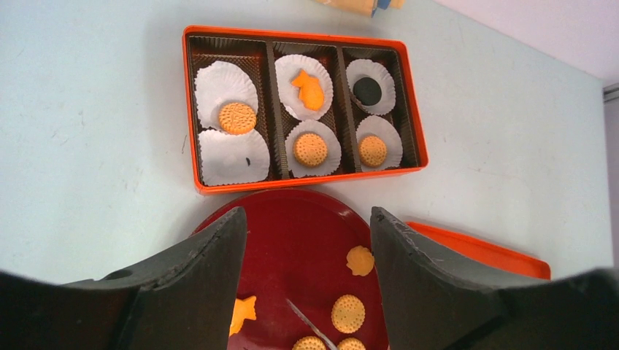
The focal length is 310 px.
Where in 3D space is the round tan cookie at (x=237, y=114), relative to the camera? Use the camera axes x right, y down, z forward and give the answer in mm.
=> [-96, -80, 408]
